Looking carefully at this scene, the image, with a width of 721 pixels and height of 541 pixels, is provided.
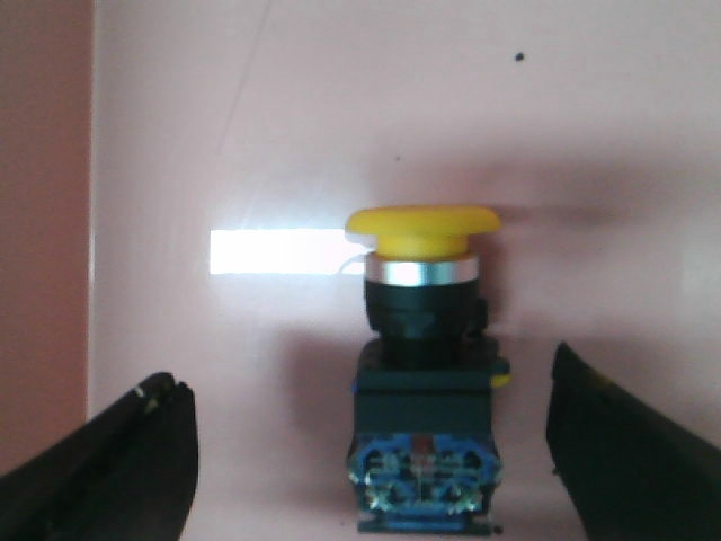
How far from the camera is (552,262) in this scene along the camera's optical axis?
0.164m

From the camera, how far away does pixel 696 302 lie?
0.161 metres

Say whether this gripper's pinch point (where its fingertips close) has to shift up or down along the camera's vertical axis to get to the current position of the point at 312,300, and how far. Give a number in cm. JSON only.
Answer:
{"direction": "up", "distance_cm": 1.9}

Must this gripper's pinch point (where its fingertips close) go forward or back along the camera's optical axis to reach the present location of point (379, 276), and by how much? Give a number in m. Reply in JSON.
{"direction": "forward", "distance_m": 0.019}

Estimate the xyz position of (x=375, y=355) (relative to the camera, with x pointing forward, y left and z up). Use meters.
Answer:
(0.142, -0.005, -0.025)

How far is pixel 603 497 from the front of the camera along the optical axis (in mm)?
95

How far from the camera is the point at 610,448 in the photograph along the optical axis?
92 millimetres

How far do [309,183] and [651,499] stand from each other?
120 millimetres

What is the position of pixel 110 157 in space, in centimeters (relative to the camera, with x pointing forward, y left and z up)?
(17.4, 7.6, 3.1)

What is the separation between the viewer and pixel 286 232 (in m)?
0.170

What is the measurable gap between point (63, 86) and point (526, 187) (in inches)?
5.42

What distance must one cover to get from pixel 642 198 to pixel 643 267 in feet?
0.065

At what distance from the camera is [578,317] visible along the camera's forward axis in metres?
0.164

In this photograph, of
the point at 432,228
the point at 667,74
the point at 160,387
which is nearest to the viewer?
the point at 160,387

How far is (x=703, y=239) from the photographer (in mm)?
161

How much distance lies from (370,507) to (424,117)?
108 millimetres

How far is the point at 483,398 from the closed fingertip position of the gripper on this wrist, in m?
0.030

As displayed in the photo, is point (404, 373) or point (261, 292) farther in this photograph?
point (261, 292)

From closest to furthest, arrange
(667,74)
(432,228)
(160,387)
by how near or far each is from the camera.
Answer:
(160,387) → (432,228) → (667,74)

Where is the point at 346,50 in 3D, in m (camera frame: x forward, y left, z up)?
(0.167, 0.003, 0.062)

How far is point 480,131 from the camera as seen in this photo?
6.47 inches

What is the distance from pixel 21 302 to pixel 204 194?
2.25 inches

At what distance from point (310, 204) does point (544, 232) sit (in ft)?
0.231

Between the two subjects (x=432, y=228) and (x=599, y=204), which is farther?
(x=599, y=204)

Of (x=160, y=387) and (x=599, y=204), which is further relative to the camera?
(x=599, y=204)

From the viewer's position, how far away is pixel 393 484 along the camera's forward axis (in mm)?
133

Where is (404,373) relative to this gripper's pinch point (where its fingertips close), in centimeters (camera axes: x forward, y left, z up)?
(1.6, -0.8, 0.4)
